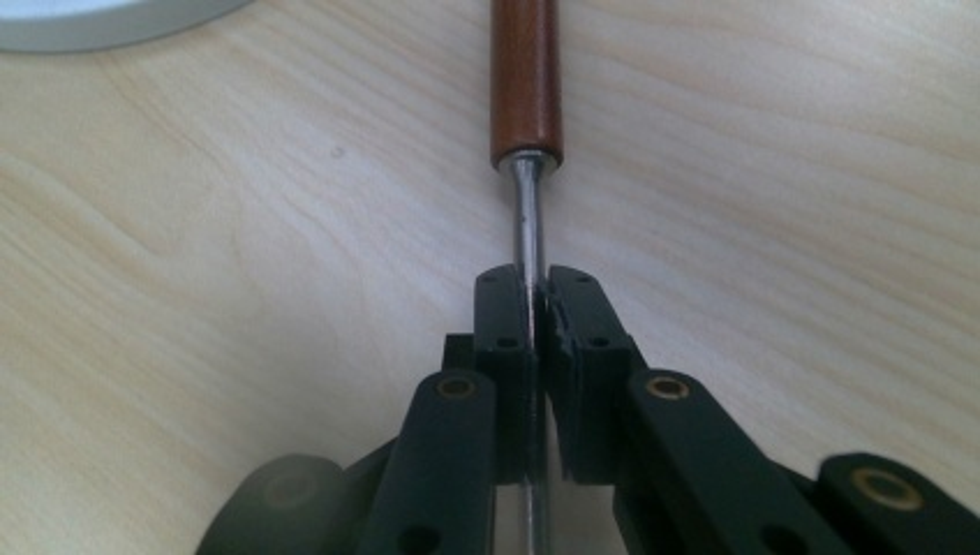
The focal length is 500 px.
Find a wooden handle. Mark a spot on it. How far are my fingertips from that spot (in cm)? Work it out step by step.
Where the fingertips would meet: pixel (528, 315), depth ≈ 11.2 cm
Wooden handle: pixel (525, 82), depth ≈ 9.8 cm
Ahead = object depth - fingertip depth = 9.8 - 11.2 = -1.4 cm
Right of the fingertips ≈ -0.2 cm
Down from the fingertips ≈ -4.7 cm
Distance = √(ahead² + right² + down²) = √((-1.4)² + (-0.2)² + (-4.7)²) = 4.9 cm
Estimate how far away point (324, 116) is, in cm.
13.4
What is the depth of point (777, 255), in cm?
12.0
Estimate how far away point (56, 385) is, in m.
0.12
